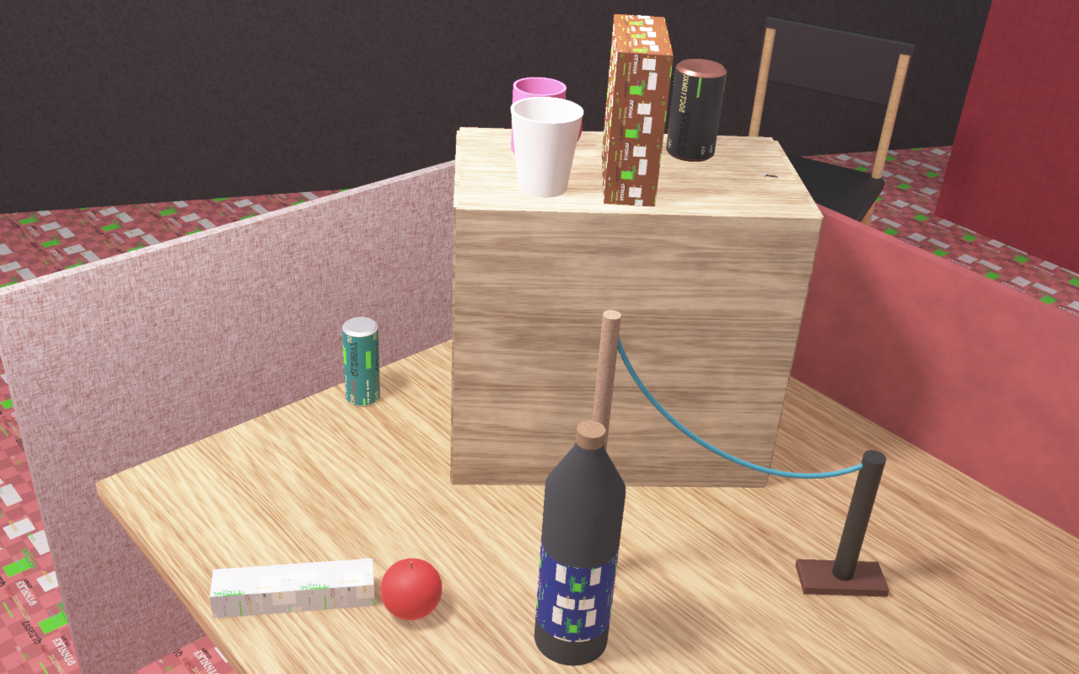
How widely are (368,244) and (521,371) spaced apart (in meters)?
0.687

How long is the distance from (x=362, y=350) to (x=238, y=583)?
42.8 cm

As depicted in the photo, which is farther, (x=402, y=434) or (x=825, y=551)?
(x=402, y=434)

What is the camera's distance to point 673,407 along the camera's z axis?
1.474m

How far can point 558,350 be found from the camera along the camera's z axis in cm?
141.6

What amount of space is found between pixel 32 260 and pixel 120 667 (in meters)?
1.783

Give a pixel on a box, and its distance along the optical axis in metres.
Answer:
(636,109), 1.268 metres

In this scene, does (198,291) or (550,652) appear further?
(198,291)

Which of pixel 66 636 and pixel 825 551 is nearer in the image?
pixel 825 551

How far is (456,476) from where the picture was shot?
1.520 meters

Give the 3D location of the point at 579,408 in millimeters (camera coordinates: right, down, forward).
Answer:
(54, 96, 1467)

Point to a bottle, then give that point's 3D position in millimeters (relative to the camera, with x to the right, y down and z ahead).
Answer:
(579,551), at (43, 230, 1170)

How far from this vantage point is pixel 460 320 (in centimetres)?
138.4

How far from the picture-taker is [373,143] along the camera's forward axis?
12.810 feet

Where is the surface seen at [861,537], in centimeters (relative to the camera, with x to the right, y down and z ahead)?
(39.8, 24.8, 134.8)

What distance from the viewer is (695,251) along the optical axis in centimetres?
134.7

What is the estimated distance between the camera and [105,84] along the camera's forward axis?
3.535 m

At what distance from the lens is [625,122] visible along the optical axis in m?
1.277

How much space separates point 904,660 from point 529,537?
1.596 ft
